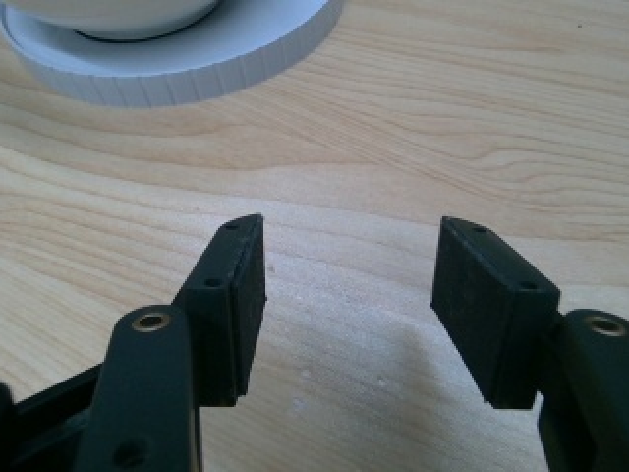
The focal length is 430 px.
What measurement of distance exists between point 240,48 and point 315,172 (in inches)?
2.54

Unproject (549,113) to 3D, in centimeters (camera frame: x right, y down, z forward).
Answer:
(9.3, -4.9, 16.8)

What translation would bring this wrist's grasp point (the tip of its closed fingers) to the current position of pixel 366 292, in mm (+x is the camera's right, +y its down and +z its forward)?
(7, 11, 17)

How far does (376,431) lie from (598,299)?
3.02 inches

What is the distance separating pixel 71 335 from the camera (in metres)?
0.13

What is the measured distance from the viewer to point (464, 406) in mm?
111

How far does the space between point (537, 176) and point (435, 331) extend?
7.2 cm

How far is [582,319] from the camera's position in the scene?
0.07 meters

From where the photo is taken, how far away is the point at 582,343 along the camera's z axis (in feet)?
0.21

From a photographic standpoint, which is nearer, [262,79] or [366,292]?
[366,292]

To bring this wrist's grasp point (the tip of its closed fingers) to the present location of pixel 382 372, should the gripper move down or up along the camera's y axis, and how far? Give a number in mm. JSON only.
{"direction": "down", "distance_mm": 31}

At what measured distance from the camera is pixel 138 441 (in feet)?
0.16

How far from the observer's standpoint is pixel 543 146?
15.8cm

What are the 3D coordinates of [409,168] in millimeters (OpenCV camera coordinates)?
(35, -25, 155)

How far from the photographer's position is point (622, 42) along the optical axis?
0.19 m

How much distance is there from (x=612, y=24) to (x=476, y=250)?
7.35 inches

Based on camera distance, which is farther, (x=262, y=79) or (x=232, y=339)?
(x=262, y=79)

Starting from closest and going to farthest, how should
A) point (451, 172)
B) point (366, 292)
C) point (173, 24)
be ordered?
point (366, 292) < point (451, 172) < point (173, 24)

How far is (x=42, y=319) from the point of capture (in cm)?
12.9

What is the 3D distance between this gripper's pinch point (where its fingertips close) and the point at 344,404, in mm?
38

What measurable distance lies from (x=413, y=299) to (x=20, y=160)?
0.514ft

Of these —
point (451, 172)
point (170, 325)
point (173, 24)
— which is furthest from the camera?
point (173, 24)

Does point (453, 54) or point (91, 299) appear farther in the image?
point (453, 54)

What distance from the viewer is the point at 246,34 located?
0.18 m

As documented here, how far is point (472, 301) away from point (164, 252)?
9.8 cm

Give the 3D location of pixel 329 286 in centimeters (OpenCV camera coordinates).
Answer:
(0.5, 1.5, 13.1)

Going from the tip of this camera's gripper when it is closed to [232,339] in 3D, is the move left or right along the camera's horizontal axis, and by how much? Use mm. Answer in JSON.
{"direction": "left", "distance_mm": 24}
